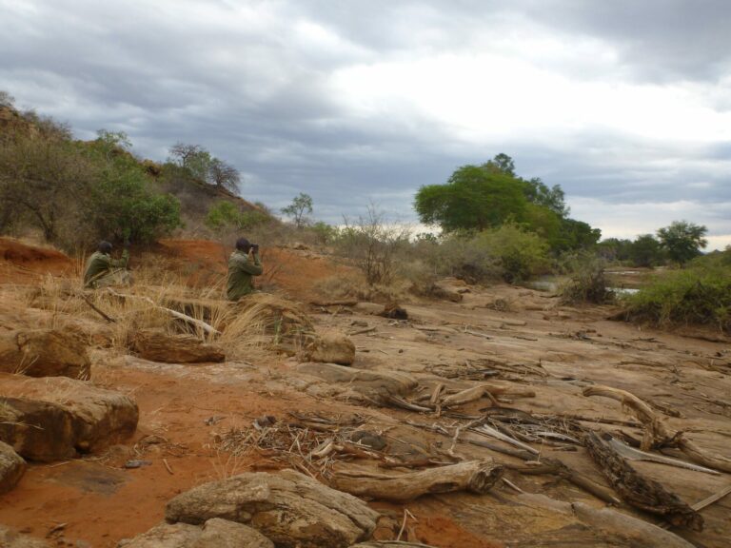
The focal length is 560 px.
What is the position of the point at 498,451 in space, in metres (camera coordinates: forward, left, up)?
(4.09, -0.96, -1.29)

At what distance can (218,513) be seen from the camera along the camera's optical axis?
7.73 ft

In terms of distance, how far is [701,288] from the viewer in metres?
14.0

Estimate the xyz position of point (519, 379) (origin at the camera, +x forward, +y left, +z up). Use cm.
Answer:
(664, -181, -124)

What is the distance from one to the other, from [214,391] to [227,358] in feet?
4.36

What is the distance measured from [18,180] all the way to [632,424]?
15490 mm

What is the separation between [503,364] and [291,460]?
4.44 metres

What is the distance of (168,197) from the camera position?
57.7 ft

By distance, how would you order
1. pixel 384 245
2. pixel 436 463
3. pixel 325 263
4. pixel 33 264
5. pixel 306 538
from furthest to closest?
pixel 325 263
pixel 384 245
pixel 33 264
pixel 436 463
pixel 306 538

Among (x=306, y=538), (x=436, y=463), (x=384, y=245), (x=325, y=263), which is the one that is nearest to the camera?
(x=306, y=538)

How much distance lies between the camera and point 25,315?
6.12 meters

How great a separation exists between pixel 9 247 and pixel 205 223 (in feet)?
42.0

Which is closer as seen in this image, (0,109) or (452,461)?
(452,461)

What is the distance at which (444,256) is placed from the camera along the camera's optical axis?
2327 cm

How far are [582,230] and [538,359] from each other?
4510 cm

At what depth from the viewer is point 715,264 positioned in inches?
599

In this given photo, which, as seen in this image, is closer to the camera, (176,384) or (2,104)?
(176,384)

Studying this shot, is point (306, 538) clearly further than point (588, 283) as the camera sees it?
No

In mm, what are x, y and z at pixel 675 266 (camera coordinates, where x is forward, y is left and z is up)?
(18141, -9949, 229)

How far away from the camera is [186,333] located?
6.77 m

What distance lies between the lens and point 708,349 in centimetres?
1172

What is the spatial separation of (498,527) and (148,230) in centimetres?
1519

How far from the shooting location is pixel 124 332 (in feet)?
19.8
